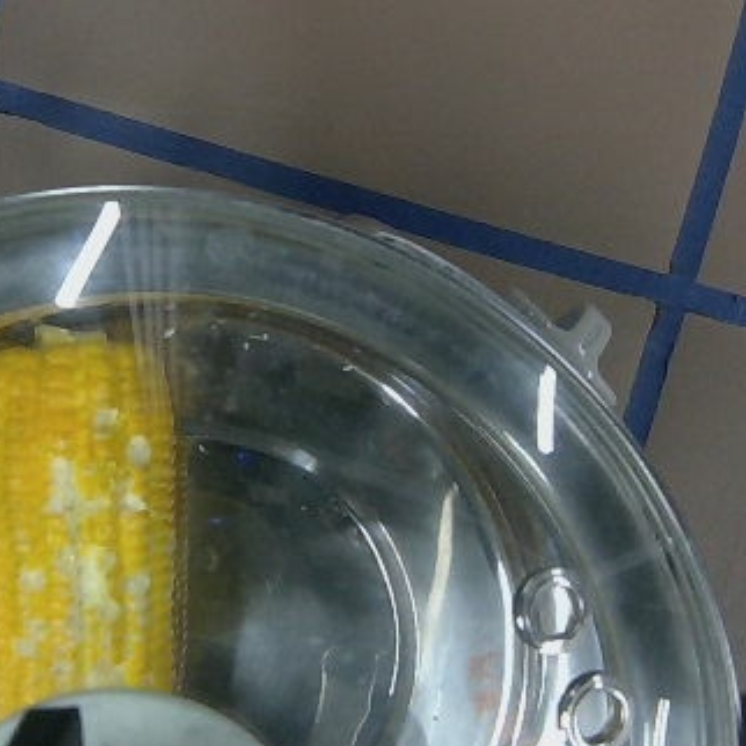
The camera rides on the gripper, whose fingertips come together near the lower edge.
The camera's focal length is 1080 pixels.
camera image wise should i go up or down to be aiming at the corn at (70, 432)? up
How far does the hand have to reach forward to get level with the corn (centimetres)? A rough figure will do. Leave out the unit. 7
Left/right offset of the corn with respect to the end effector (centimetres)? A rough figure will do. left by 7
